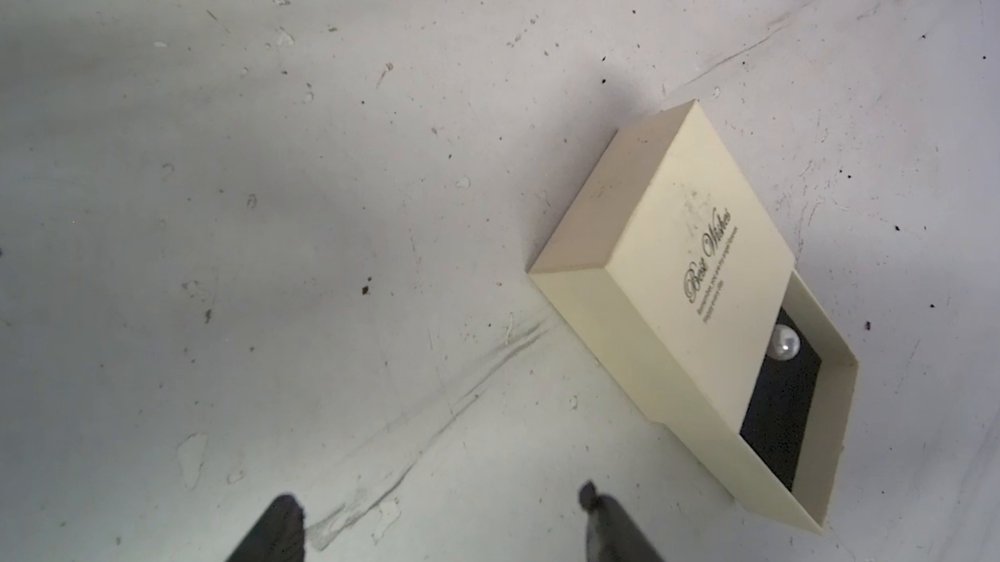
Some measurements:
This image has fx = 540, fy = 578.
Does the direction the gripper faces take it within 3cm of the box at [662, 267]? No.
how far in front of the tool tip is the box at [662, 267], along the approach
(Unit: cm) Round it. 8cm.
